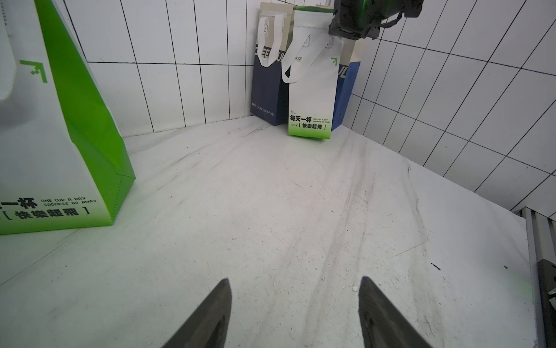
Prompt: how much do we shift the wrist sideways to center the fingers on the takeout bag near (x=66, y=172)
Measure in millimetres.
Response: Looks like 244 mm to the left.

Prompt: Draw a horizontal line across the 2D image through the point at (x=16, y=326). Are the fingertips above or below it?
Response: In the 2D image, the fingertips are above the point at (x=16, y=326).

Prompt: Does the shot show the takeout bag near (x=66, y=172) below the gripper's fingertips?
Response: No.

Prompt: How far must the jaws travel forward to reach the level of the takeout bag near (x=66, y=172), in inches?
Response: Around 5.2 in forward.

